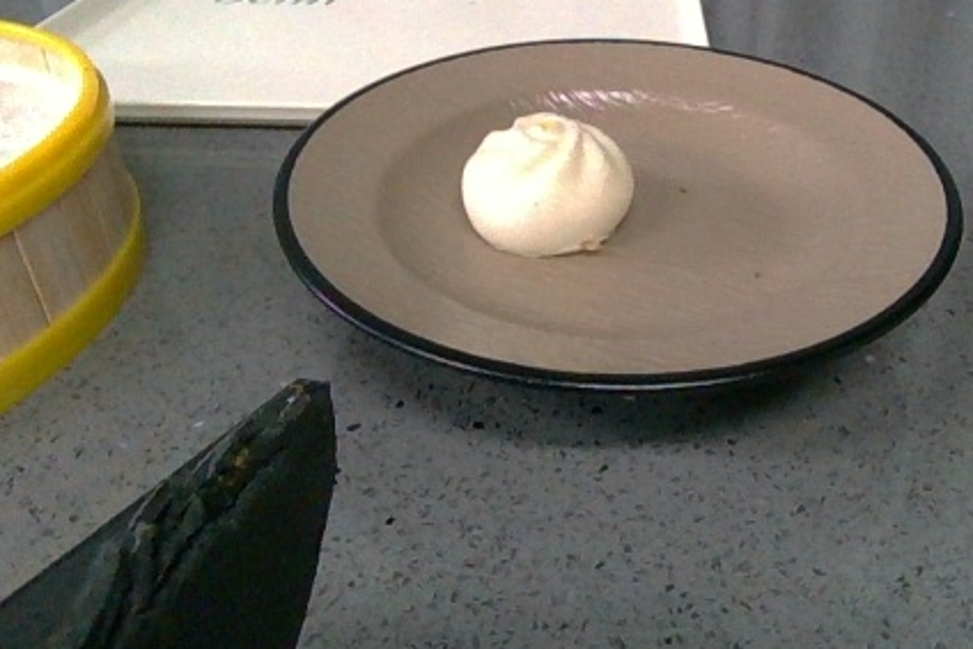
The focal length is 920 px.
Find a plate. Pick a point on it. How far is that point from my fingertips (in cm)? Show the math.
Where the fingertips would meet: at (683, 408), depth: about 10.0 cm
Plate: at (841, 219), depth: about 31.4 cm
Forward = object depth - fingertip depth = 31.4 - 10.0 = 21.4 cm
Right of the fingertips: about 7.1 cm
Down from the fingertips: about -1.7 cm
Straight-line distance = sqrt(forward^2 + right^2 + down^2) = sqrt(21.4^2 + 7.1^2 + (-1.7)^2) = 22.6 cm
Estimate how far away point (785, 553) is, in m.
0.233
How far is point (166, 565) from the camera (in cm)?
7.0
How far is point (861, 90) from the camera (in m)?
0.500
